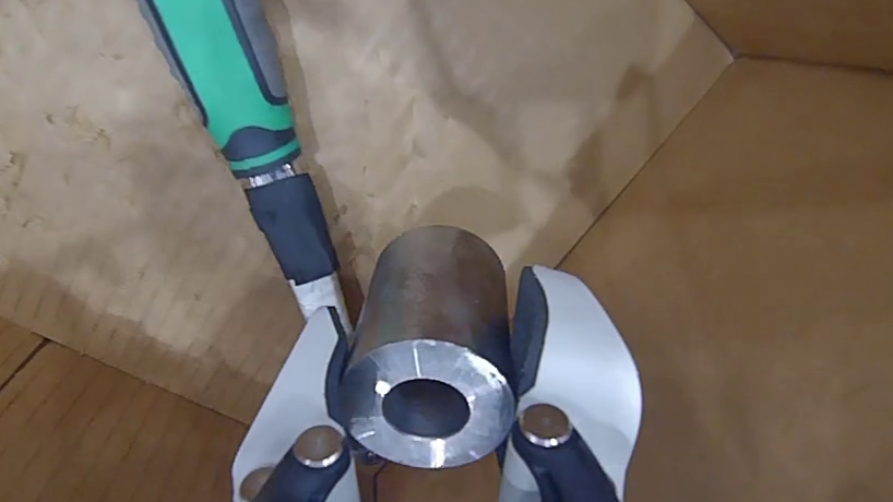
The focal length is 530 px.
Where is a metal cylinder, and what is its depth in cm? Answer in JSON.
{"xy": [426, 382], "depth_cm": 10.7}
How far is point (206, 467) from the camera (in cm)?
19.4
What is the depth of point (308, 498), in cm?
7.8
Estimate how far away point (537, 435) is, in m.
0.082
